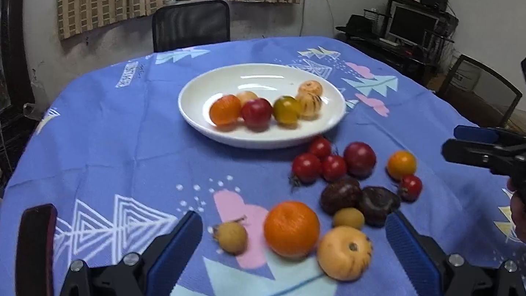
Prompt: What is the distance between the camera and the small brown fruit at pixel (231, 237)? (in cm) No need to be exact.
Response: 16 cm

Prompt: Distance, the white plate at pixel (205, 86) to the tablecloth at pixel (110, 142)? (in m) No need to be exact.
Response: 0.18 m

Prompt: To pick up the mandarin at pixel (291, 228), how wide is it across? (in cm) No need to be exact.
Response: 4 cm

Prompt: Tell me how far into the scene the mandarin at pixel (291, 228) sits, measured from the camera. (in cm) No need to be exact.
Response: 16 cm

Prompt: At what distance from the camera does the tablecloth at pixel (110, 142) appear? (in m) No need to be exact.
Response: 0.24 m

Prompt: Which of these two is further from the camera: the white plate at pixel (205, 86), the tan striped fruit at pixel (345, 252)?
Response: the white plate

